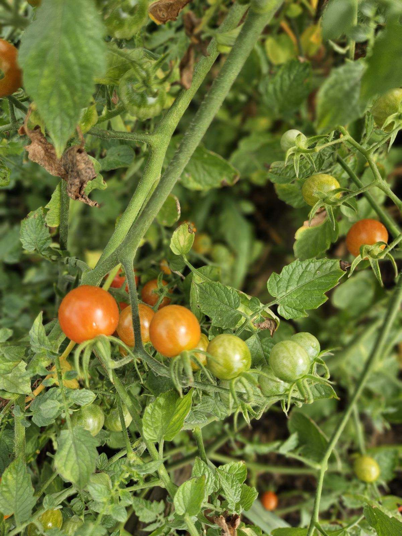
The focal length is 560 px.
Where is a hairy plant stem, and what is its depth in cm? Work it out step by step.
Pixel: (166, 137)
Opposite edges: (93, 278), (237, 4)
Apparent size = sqrt((237 - 93)^2 + (278 - 4)^2) = 310 px
True size: about 16.2 cm
Distance from the camera = focal length * true size / apparent size = 560 * 16.2 / 310 = 29.3 cm
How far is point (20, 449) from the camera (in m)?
0.276
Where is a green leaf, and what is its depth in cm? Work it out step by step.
Pixel: (303, 285)
Opposite edges: (276, 301), (339, 265)
Apparent size = sqrt((339 - 276)^2 + (301 - 265)^2) = 73 px
True size: about 3.7 cm
Distance from the camera = focal length * true size / apparent size = 560 * 3.7 / 73 = 28.4 cm
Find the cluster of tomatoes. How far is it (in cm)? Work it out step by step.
Pixel: (153, 325)
Opposite edges: (63, 299), (250, 357)
Apparent size = sqrt((250 - 63)^2 + (357 - 299)^2) = 196 px
True size: about 8.8 cm
Distance from the camera = focal length * true size / apparent size = 560 * 8.8 / 196 = 25.1 cm
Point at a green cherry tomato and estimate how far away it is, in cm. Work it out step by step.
Pixel: (141, 96)
Opposite edges: (122, 76), (158, 114)
Apparent size = sqrt((158 - 122)^2 + (114 - 76)^2) = 52 px
True size: about 2.5 cm
Distance from the camera = focal length * true size / apparent size = 560 * 2.5 / 52 = 26.9 cm
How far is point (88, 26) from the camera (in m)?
0.225
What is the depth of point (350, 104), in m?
0.253
